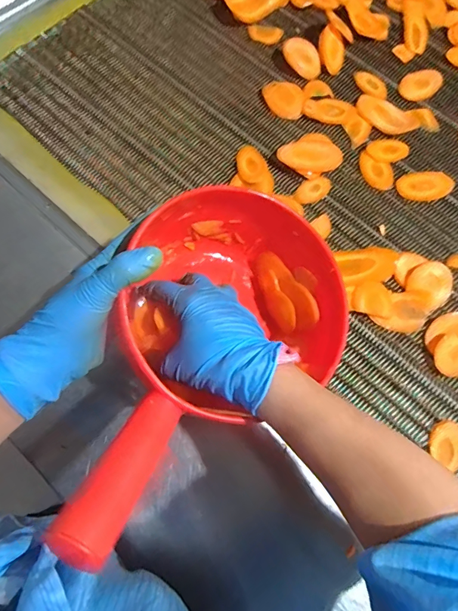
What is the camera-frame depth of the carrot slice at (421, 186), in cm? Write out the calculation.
Opposite edges: (395, 186), (454, 186)
Actual size across the view ~ 8.0 cm
Apparent size = 454 - 395 = 59 px
Focal length ~ 420 px
Distance from the camera = focal length * actual size / apparent size = 420 * 8.0 / 59 = 56.9 cm
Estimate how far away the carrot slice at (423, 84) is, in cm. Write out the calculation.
Opposite edges: (398, 92), (443, 78)
Actual size across the view ~ 7.0 cm
Apparent size = sqrt((443 - 398)**2 + (92 - 78)**2) = 47 px
Distance from the camera = focal length * actual size / apparent size = 420 * 7.0 / 47 = 62.6 cm
